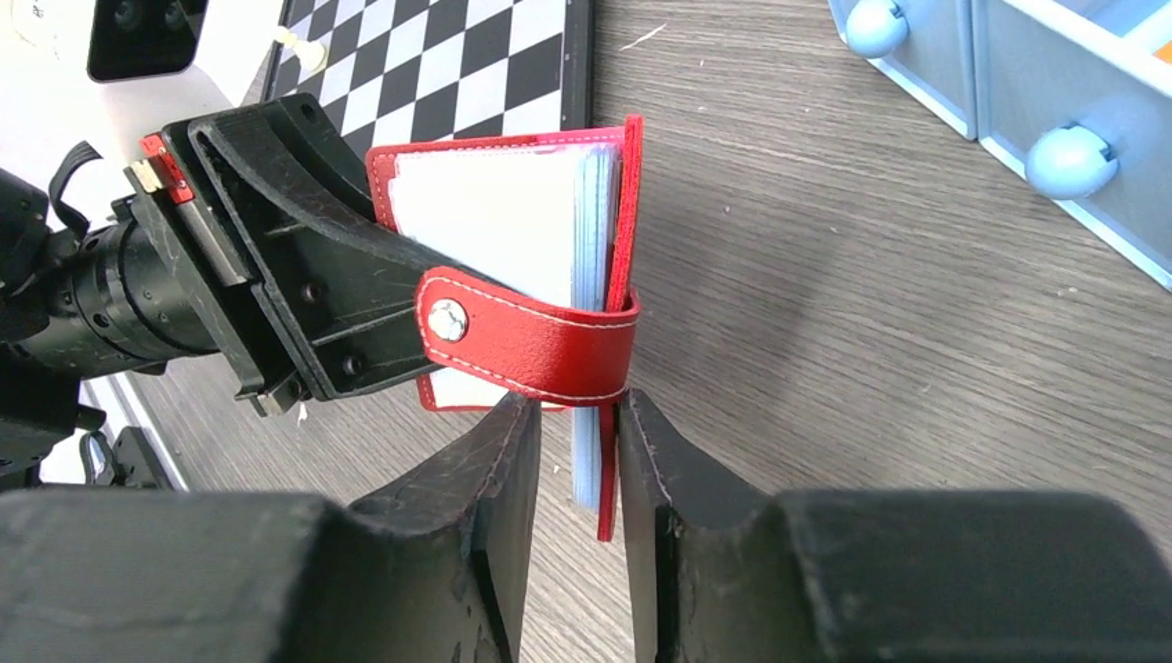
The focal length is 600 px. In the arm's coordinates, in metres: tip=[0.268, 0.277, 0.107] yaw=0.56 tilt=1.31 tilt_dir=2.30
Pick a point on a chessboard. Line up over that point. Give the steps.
Chessboard: at (445, 69)
Going straight down, the gripper lands at: (714, 457)
Gap right in the picture ≈ -0.133 m
Gap up in the picture ≈ 0.232 m
Picture right, in the arm's axes = (cos(yaw), sin(yaw)) = (cos(0.56), sin(0.56)) = (0.847, 0.531)
Picture up, in the arm's axes = (-sin(yaw), cos(yaw)) = (-0.531, 0.847)
Move = gap right × picture right + gap up × picture up = -0.133 × (0.847, 0.531) + 0.232 × (-0.531, 0.847) = (-0.236, 0.126) m
New position = tip + move = (0.268, 0.277) + (-0.236, 0.126) = (0.032, 0.403) m
Distance to move = √((-0.236)² + 0.126²) = 0.268 m
Lined up before the move (within 0.02 m)? 0.268 ≥ 0.02, so no
